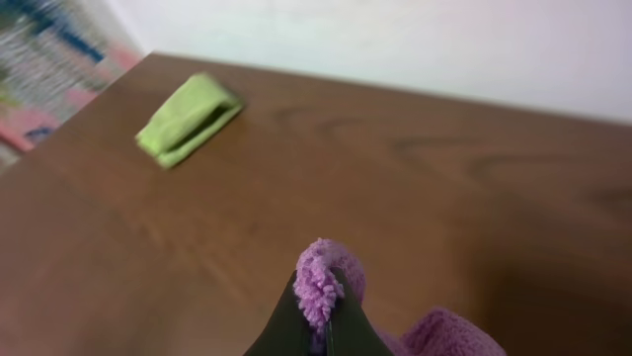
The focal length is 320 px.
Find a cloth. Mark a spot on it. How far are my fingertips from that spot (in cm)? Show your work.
Where the fingertips would meet: pixel (312, 294), depth ≈ 9.5 cm
Cloth: pixel (200, 108), depth ≈ 50.7 cm
Ahead = object depth - fingertip depth = 50.7 - 9.5 = 41.2 cm
Right of the fingertips ≈ -17.8 cm
Down from the fingertips ≈ -14.3 cm
Straight-line distance = √(ahead² + right² + down²) = √(41.2² + (-17.8)² + (-14.3)²) = 47.1 cm
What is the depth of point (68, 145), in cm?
64.6
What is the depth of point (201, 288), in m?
0.35
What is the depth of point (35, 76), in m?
0.77
